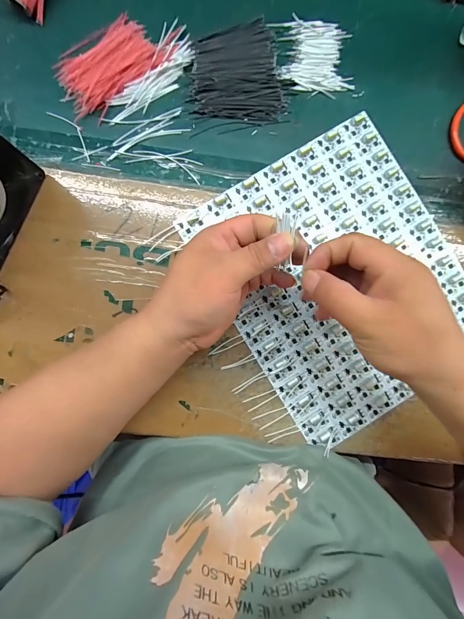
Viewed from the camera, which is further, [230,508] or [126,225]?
[126,225]

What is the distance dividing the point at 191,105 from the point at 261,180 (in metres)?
0.108

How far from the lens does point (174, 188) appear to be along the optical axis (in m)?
0.317

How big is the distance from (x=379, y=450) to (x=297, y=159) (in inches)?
12.87

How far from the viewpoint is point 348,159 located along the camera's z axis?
0.327 metres

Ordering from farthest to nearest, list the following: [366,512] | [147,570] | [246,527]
[366,512]
[246,527]
[147,570]

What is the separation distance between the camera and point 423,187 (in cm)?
33.7

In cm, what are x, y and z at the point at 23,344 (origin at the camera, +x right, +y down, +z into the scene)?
(-21.3, 3.5, 30.6)

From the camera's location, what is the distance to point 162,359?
0.784ft

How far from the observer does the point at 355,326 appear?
0.197 meters

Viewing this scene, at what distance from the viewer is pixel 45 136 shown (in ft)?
1.020

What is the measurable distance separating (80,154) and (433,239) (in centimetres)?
38.7

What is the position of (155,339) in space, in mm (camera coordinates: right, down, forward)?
(-56, 22, 221)

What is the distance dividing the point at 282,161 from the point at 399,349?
0.231 m

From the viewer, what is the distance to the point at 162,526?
21.4 centimetres

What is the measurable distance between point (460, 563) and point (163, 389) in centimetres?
103.6

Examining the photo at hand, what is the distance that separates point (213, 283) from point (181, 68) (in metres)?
0.259

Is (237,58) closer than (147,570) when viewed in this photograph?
No

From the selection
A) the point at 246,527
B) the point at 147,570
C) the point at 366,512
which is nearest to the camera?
the point at 147,570

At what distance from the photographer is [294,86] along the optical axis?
0.324 m

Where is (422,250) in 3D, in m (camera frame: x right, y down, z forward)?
(0.208, -0.065, 0.329)

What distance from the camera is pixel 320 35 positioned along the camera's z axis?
0.324 metres

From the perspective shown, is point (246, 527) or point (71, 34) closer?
point (246, 527)
